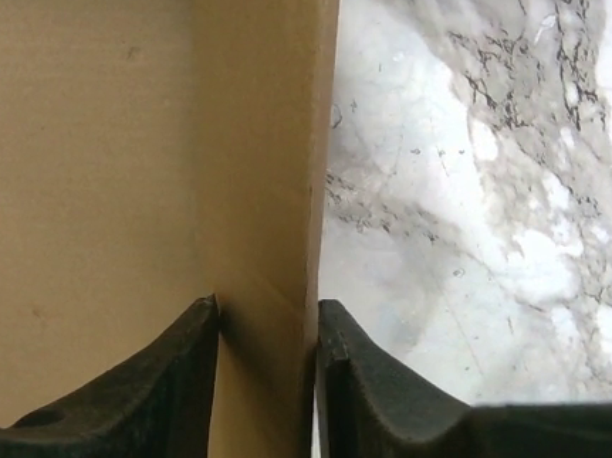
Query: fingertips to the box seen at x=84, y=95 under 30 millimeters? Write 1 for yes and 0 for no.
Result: 0
